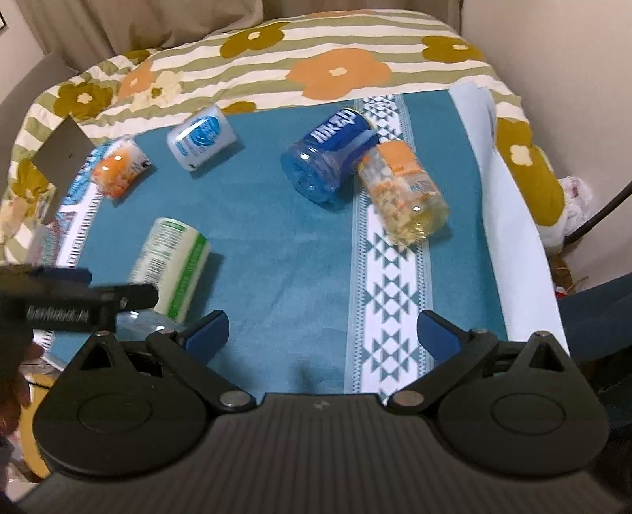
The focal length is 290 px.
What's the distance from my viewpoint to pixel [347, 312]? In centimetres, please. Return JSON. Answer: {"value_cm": 23.7}
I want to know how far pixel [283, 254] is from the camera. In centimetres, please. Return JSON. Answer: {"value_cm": 27.0}
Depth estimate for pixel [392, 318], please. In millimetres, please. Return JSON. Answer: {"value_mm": 229}
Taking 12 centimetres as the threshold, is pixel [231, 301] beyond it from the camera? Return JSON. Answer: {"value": true}
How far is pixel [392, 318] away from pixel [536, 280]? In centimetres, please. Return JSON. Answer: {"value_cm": 11.8}
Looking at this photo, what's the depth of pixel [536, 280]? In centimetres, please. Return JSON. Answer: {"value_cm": 16.8}
